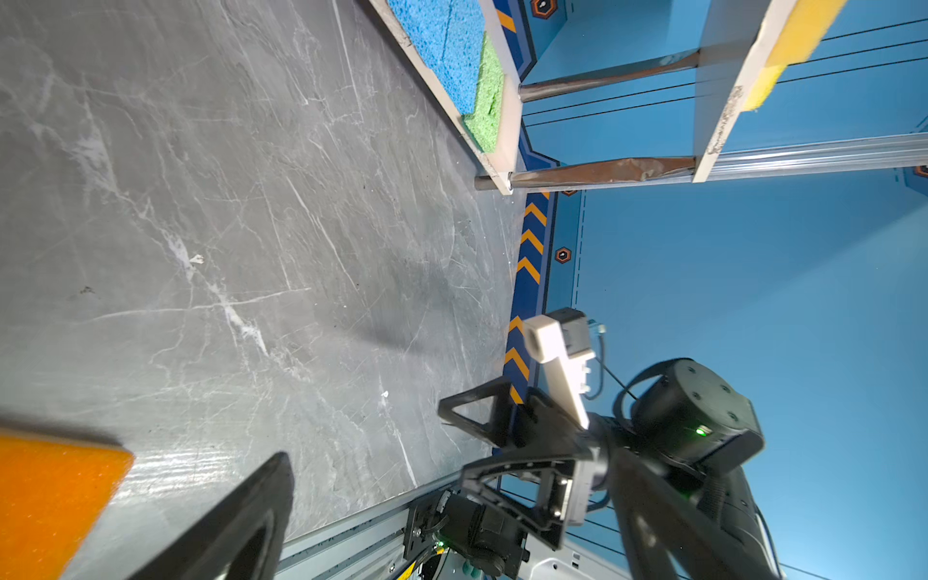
If an editor dragged the two together until they overlapped, respecting occlusion by depth, which of the green sponge at pixel (x=481, y=123) or the yellow sponge at pixel (x=800, y=41) would stay fully visible? The yellow sponge.
Which way in the image should the orange sponge at pixel (x=79, y=470) be dragged so it ends up nearer the yellow sponge at pixel (x=800, y=41), right or left? Right.
To pass between the green sponge at pixel (x=481, y=123) and the yellow sponge at pixel (x=800, y=41) without going around either, which side of the yellow sponge at pixel (x=800, y=41) should the fingers skim past, left or right? Left.
If I want to set a napkin beside the orange sponge at pixel (x=79, y=470) on the side away from the green sponge at pixel (x=481, y=123), which side of the orange sponge at pixel (x=79, y=470) is that in the image, left or right? Left.
